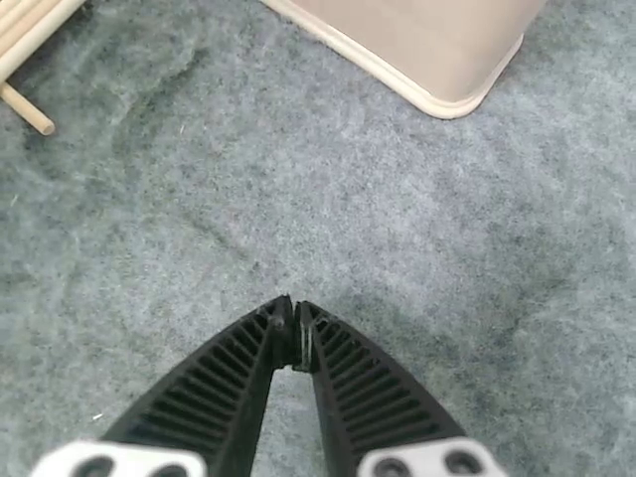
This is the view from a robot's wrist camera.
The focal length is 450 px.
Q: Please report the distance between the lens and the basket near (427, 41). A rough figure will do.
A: Estimated at 164 mm.
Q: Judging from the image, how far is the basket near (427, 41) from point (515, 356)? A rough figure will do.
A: It's about 118 mm.
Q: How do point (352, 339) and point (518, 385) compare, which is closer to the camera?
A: I'd say point (352, 339).
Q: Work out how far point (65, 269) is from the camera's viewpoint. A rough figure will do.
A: That's 151 mm.
